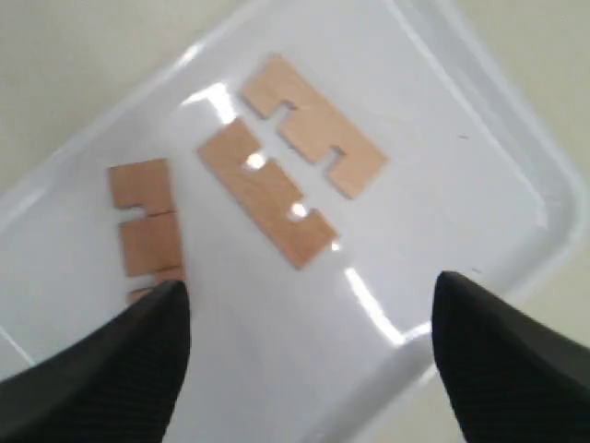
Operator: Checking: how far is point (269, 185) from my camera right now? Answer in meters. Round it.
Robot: 0.21 meters.
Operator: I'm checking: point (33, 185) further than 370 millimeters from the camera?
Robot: Nope.
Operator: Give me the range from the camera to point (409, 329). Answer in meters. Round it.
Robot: 0.23 meters.
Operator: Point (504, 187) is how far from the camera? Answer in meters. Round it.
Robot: 0.23 meters.
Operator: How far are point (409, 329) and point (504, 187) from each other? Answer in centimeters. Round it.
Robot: 9 centimeters.
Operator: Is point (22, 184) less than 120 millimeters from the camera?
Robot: Nope.
